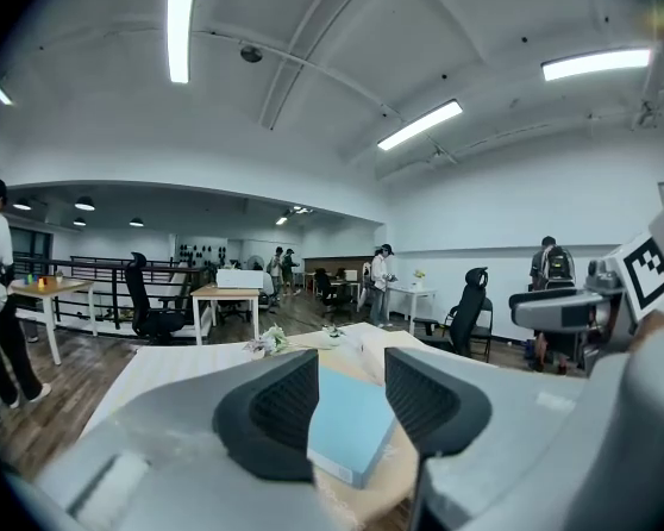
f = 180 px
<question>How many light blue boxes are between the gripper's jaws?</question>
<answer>Just one</answer>
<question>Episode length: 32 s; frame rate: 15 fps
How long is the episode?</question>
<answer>32 seconds</answer>
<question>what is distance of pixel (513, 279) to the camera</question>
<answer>It's about 1.87 meters away.</answer>
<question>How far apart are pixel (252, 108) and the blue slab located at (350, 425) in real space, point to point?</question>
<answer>They're about 3.57 meters apart.</answer>
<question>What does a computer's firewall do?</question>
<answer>It filters network traffic to block connections that aren't allowed.</answer>
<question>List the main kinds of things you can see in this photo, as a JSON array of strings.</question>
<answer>["gripper", "light blue box", "tables", "office chairs", "people", "flowers", "ceiling lights", "railing"]</answer>
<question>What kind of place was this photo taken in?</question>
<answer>A large indoor workspace</answer>
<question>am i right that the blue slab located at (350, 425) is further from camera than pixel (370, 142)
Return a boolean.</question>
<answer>False</answer>
